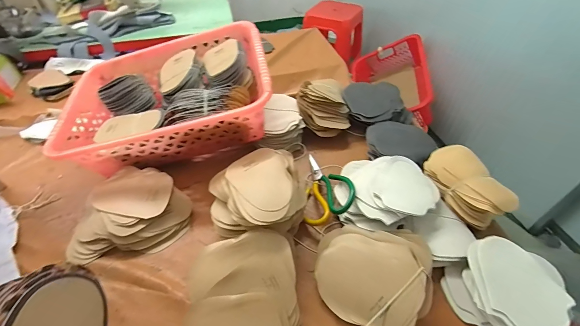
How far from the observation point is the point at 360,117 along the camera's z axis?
65.5 centimetres

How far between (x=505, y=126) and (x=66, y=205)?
5.288 feet

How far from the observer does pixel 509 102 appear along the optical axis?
1.31 meters

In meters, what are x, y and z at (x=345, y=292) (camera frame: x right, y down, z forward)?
(0.081, 0.188, 0.419)

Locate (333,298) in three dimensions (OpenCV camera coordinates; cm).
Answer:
(6.3, 19.8, 42.2)

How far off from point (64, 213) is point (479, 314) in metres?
0.71

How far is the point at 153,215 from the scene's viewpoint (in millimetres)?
494

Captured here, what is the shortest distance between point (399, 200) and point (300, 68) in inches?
23.47

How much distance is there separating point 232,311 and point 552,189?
1.28 meters

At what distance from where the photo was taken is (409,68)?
5.352 ft

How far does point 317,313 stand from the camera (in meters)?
0.42

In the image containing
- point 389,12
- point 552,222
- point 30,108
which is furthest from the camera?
point 389,12

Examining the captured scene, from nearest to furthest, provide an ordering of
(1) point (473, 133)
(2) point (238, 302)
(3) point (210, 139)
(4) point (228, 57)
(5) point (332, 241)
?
(2) point (238, 302) → (5) point (332, 241) → (3) point (210, 139) → (4) point (228, 57) → (1) point (473, 133)

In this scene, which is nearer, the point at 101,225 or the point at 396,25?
the point at 101,225

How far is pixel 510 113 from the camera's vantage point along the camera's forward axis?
1294 millimetres

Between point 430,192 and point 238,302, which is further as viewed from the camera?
point 430,192

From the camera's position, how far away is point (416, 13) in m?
1.99

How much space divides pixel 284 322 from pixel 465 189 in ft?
1.17

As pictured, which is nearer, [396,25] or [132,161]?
[132,161]

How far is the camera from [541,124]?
1165mm

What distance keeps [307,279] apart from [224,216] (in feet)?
0.56

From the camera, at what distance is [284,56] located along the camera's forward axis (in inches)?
38.54

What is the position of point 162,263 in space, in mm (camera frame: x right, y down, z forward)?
(-211, 167, 479)
